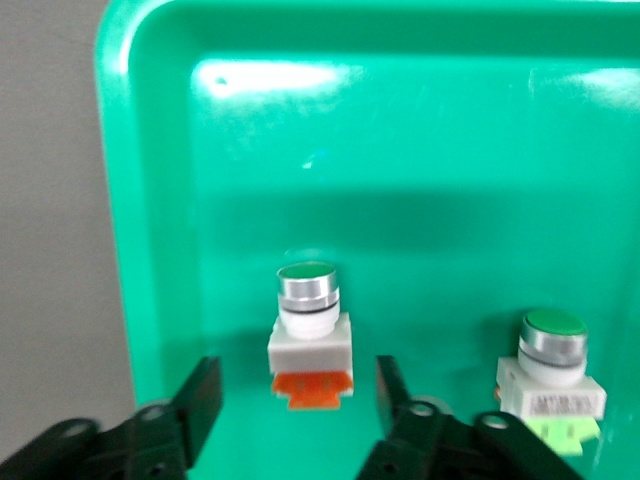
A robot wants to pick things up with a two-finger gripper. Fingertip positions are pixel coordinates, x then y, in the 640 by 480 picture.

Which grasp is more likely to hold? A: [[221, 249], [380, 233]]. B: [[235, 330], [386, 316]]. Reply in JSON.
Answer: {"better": "B", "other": "misses"}

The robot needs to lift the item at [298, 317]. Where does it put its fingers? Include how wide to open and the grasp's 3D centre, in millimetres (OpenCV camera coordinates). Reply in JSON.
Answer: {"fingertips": [[251, 332], [371, 321]], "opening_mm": 59, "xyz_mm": [-6, 40, 188]}

